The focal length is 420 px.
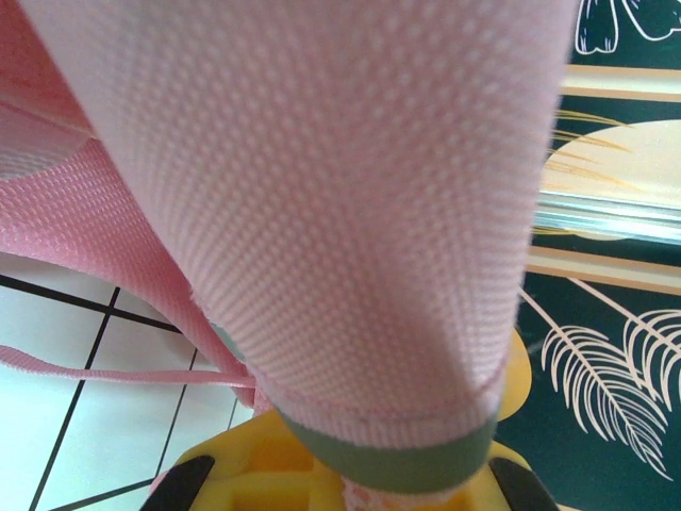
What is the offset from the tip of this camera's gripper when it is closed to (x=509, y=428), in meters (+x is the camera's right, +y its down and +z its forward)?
(0.237, 0.204, 0.490)

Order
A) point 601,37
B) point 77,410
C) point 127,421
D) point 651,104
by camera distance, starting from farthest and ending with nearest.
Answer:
1. point 651,104
2. point 601,37
3. point 127,421
4. point 77,410

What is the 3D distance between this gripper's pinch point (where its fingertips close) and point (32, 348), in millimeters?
159

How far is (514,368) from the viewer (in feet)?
1.986

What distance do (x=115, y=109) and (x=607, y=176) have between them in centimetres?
65.9

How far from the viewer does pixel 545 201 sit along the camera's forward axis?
25.57 inches

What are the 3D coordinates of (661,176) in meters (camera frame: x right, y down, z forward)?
(0.417, -0.106, 0.538)

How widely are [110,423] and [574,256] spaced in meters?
0.643

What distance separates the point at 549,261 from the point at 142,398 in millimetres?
597

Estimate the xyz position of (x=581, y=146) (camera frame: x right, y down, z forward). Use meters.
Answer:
(0.305, -0.140, 0.523)

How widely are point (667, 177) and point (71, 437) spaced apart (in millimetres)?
677

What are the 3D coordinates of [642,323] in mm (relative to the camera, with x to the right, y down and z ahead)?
(432, 92, 593)

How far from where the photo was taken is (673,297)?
0.594m

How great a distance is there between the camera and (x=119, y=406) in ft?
0.781

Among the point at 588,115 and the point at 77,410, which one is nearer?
the point at 77,410

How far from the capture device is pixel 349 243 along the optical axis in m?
0.047

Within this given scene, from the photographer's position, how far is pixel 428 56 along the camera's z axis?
40 mm

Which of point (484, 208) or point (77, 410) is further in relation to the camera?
point (77, 410)

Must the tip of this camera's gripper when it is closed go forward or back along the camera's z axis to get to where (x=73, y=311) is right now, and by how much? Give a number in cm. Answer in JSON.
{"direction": "forward", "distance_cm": 10.4}

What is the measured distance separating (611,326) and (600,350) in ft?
0.130

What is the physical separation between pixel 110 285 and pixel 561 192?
2.052 feet

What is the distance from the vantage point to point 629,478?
540 mm

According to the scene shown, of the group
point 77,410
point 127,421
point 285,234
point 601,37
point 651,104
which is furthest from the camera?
point 651,104

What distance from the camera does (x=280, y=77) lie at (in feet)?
0.133

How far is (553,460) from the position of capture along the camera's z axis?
56.1cm

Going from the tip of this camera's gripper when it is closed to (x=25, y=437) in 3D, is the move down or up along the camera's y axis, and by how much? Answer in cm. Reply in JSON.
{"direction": "down", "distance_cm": 4.5}

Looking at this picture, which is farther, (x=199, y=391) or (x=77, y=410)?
(x=199, y=391)
